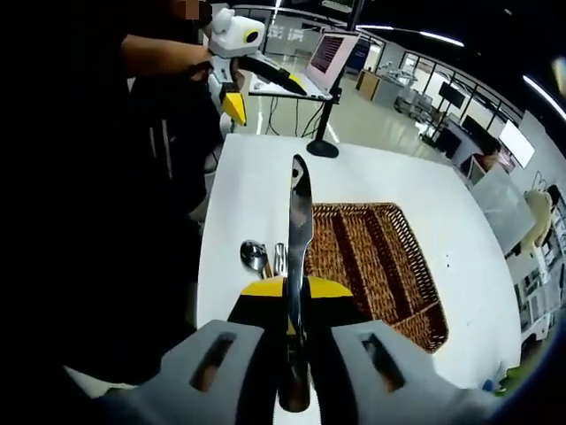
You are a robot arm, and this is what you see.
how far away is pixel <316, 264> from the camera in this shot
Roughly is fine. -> 13 inches
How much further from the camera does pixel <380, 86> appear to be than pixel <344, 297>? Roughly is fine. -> 146 inches
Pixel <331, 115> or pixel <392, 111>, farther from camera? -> pixel <392, 111>
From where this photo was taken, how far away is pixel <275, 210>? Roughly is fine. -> 15 inches
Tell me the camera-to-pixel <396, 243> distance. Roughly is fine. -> 15 inches
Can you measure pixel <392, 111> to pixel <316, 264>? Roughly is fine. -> 214 inches
